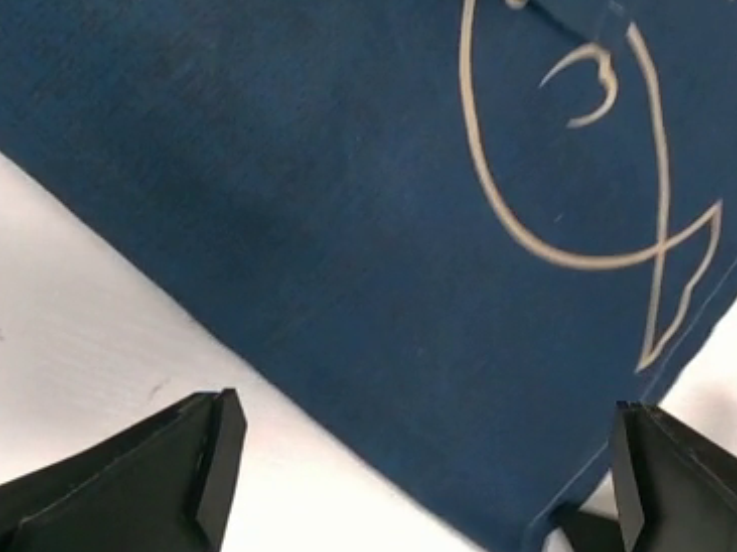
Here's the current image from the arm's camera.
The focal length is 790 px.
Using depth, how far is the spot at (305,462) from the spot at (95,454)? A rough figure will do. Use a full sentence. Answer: Measured in 3D, the distance from the spot at (305,462) to the spot at (95,454) is 204 millimetres.
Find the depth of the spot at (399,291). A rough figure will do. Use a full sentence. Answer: In camera coordinates, the spot at (399,291) has a depth of 315 millimetres.
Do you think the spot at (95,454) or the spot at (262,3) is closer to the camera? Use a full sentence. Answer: In the depth comparison of the spot at (95,454) and the spot at (262,3), the closer one is the spot at (95,454).
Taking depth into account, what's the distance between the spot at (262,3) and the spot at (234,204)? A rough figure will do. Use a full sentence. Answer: distance from the spot at (262,3) to the spot at (234,204) is roughly 65 millimetres
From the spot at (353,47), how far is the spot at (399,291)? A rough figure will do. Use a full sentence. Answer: The real-world distance between the spot at (353,47) and the spot at (399,291) is approximately 93 millimetres.
